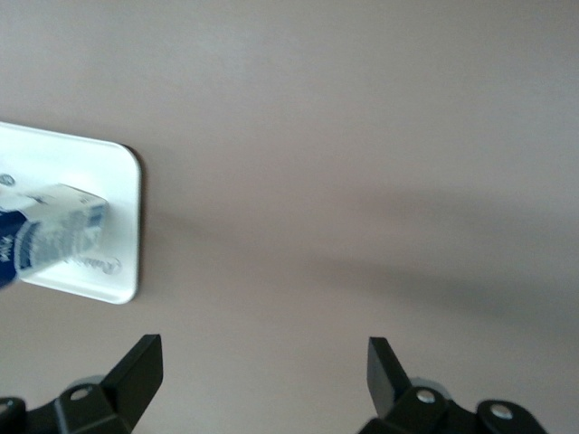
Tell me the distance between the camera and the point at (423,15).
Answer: 33.4 cm.
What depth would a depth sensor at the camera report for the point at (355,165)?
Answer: 38.2 cm.
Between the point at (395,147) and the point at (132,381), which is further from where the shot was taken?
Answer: The point at (395,147).
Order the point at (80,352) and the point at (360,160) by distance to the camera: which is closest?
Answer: The point at (360,160).
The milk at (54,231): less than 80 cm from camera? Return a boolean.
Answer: True
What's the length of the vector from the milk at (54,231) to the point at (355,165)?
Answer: 34.1 cm.
